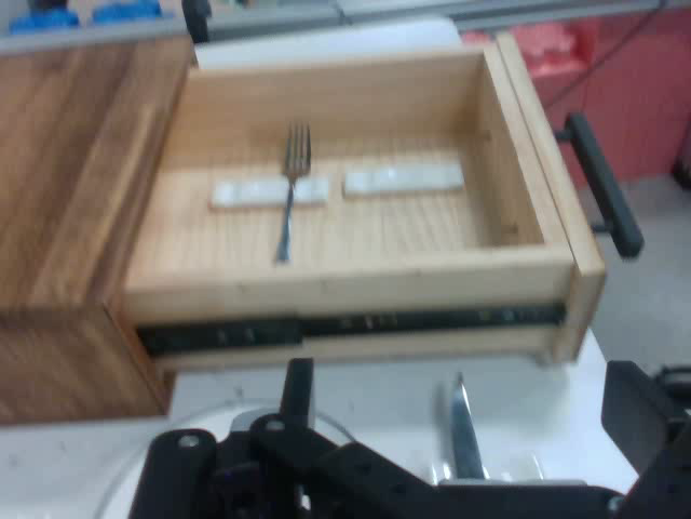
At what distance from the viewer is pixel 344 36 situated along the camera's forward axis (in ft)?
2.828

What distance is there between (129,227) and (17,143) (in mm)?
164

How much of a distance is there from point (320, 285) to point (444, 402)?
0.126m

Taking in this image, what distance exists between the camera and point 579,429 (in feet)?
1.452

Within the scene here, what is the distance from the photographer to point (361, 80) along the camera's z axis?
63.6 cm

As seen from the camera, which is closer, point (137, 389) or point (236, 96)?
point (137, 389)

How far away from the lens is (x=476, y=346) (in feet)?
1.565

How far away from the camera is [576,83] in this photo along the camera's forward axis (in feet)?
5.204

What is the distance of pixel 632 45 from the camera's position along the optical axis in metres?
1.528

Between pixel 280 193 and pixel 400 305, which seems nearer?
pixel 400 305

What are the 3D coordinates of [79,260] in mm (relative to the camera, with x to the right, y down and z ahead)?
(-175, 1, 431)

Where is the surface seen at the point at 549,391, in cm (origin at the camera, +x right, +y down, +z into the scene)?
(14.3, 9.4, 46.5)

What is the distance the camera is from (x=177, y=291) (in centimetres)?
42.9

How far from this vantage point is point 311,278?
1.399 ft

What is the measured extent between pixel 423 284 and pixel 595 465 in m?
0.159

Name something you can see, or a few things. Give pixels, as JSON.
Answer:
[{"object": "plate", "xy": [215, 427]}]

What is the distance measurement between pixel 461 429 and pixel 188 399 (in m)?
0.200

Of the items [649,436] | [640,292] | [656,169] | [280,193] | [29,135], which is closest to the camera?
[649,436]
